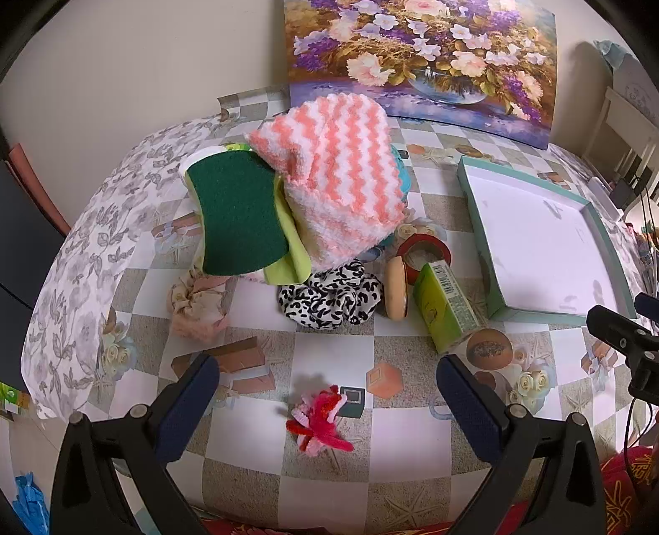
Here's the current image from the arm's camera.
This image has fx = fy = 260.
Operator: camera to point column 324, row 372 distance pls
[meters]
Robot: approx. 0.190 m
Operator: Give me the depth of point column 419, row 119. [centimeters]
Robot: approx. 43.4 cm
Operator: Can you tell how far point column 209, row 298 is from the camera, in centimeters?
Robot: approx. 23.0 cm
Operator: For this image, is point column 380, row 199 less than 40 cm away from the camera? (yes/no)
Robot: yes
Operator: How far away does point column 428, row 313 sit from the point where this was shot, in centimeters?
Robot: approx. 19.9 cm
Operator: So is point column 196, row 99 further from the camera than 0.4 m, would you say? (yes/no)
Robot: yes
